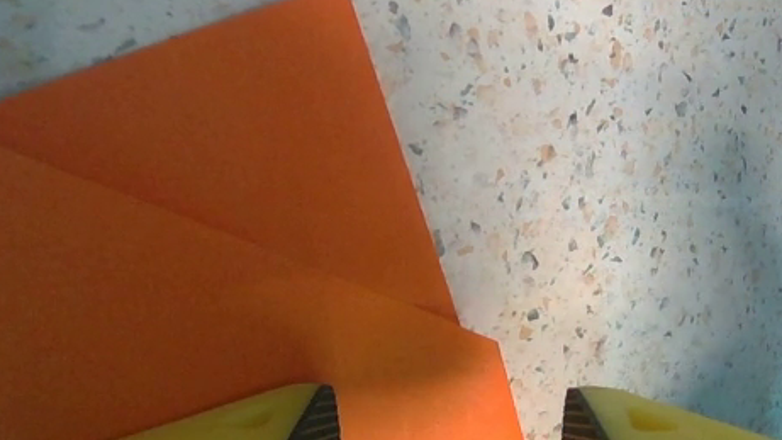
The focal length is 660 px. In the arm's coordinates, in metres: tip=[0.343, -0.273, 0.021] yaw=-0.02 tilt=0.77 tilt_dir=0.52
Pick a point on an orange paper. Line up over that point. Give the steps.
Orange paper: at (248, 124)
Going straight down, the gripper lands at: (402, 391)
Offset right in the image ≈ -0.023 m
Offset up in the image ≈ 0.042 m
Image right, in the arm's axes = (cos(yaw), sin(yaw)) = (cos(-0.02), sin(-0.02)) = (1.000, -0.020)
Image up, in the arm's axes = (-sin(yaw), cos(yaw)) = (0.020, 1.000)
Move = offset right · image right + offset up · image up = -0.023 · (1.000, -0.020) + 0.042 · (0.020, 1.000) = (-0.022, 0.042) m
Target = tip + move = (0.343, -0.273) + (-0.022, 0.042) = (0.321, -0.231) m
Distance to move = √((-0.022)² + 0.042²) = 0.047 m
Lined up to begin with (within 0.02 m)? 0.047 ≥ 0.02, so no
